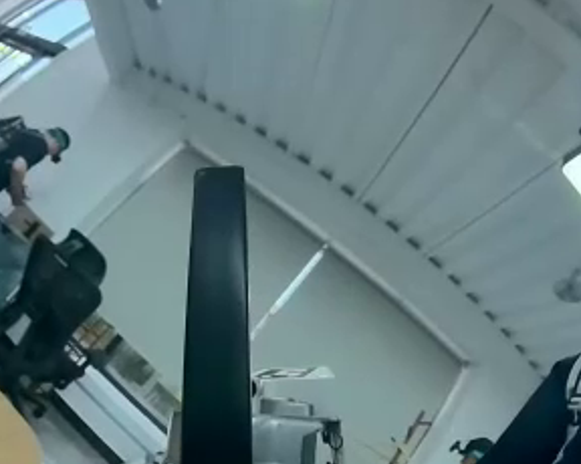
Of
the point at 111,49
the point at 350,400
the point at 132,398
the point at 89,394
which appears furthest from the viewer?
the point at 111,49

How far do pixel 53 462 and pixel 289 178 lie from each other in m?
2.762

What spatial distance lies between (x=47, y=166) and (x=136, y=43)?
1.525m

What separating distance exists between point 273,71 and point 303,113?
379 mm

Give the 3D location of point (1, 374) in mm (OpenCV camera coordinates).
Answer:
(-1544, 691, 1047)

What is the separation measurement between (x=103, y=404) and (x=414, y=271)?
8.727 ft

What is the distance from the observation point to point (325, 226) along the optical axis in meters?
2.651

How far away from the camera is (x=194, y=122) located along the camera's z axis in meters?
2.877

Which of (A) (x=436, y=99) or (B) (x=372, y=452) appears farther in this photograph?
(B) (x=372, y=452)

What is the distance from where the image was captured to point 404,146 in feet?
6.795

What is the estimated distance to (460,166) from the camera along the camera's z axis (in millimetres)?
1893

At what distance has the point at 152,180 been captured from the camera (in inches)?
108.59

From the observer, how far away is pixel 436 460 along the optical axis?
2074 mm

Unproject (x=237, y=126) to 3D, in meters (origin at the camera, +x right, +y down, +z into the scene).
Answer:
(-0.469, -1.011, 2.907)

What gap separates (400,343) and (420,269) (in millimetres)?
655

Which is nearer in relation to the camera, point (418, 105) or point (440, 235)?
point (418, 105)

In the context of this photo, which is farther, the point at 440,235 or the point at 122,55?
the point at 122,55

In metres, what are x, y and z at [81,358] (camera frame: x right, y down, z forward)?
(-1.138, 0.656, 1.315)

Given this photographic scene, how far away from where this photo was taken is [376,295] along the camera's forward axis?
268.4cm

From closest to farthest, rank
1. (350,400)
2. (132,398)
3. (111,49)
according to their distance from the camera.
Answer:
(132,398)
(350,400)
(111,49)

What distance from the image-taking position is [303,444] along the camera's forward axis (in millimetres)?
169

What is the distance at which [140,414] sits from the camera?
5.730 ft

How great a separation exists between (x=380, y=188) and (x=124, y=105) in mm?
2565
